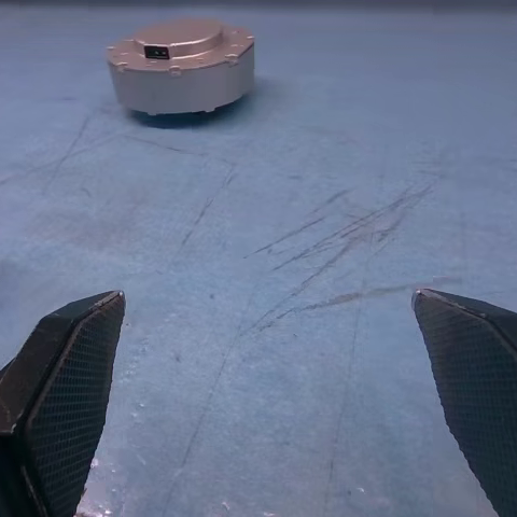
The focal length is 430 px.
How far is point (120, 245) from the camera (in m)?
0.19
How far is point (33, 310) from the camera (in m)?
0.16
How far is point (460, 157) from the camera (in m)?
0.22
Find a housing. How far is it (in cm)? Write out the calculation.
Pixel: (180, 81)
Opposite edges: (110, 69), (253, 63)
Apparent size = √((253 - 110)² + (69 - 63)²) = 143 px
Physical size ≈ 9.1 cm
Depth = focal length · physical size / apparent size = 430 · 9.1 / 143 = 27.4 cm
